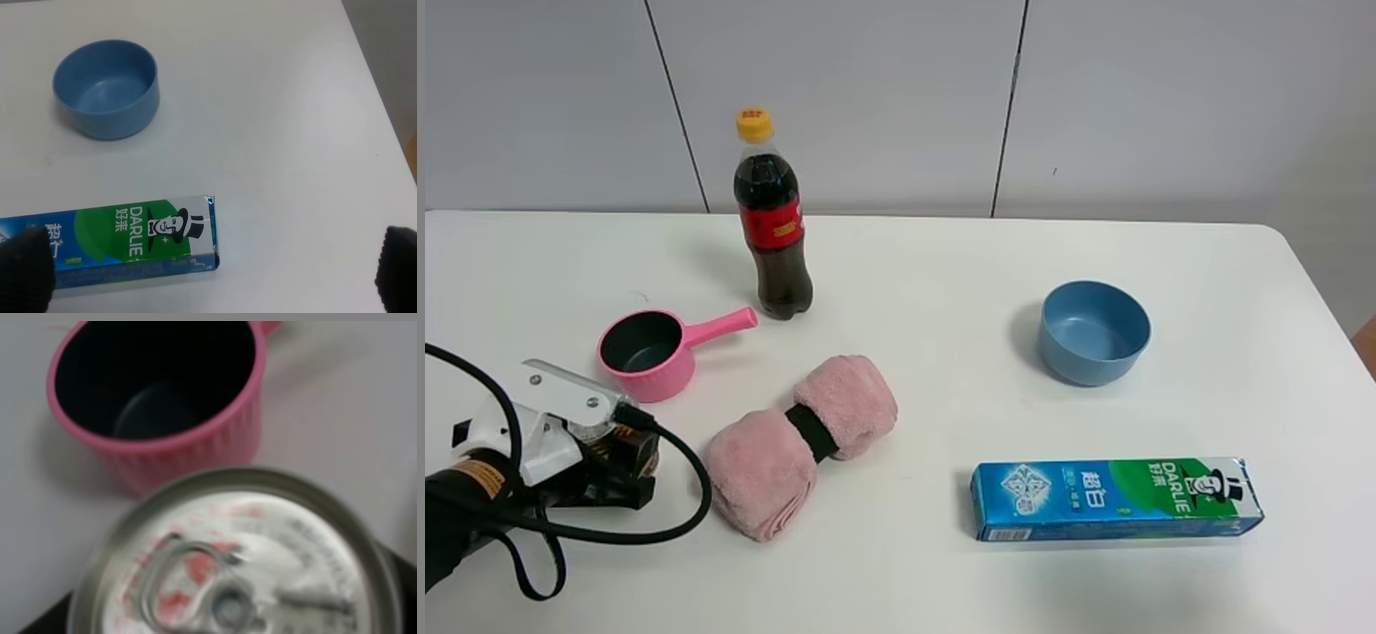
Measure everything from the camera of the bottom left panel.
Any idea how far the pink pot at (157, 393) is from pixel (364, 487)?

Approx. 126 millimetres

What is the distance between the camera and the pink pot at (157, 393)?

Approx. 234 millimetres

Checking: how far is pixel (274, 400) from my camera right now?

Approx. 236 millimetres

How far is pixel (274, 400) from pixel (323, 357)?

Approx. 45 millimetres

